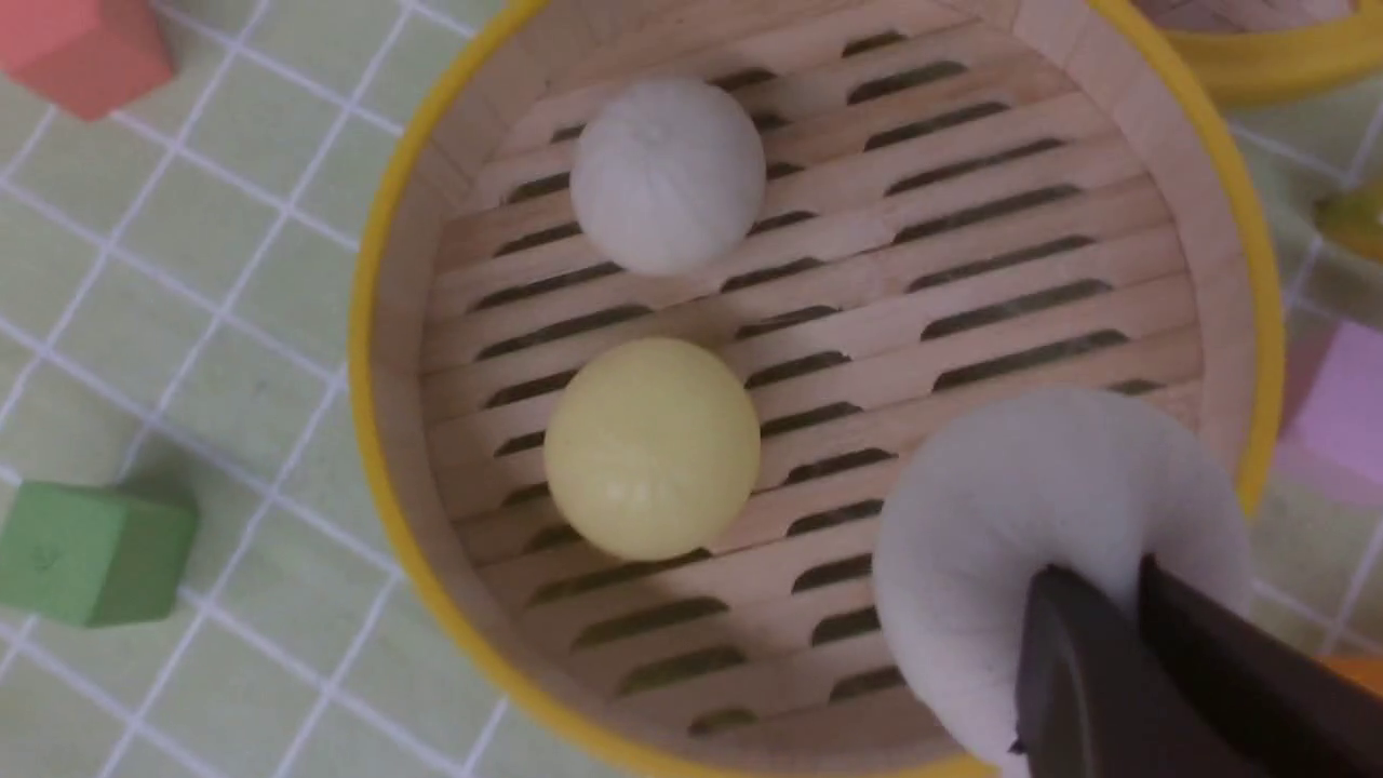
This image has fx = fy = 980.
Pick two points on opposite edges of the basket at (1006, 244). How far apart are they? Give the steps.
Physical span ≈ 21.5 cm
Edge pixels: (352, 389), (1279, 389)
Span in the image = 1279 − 352 = 927 px
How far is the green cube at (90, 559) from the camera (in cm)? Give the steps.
Physical span ≈ 3.8 cm
Edge pixels: (75, 624), (108, 488)
Span in the image = √((108 − 75)² + (624 − 488)²) = 140 px
Distance from the camera = focal length × physical span ÷ span in the image = 980 × 3.8 ÷ 140 = 26.6 cm
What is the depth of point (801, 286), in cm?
27.6
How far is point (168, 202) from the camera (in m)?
0.329
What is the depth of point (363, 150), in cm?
32.3
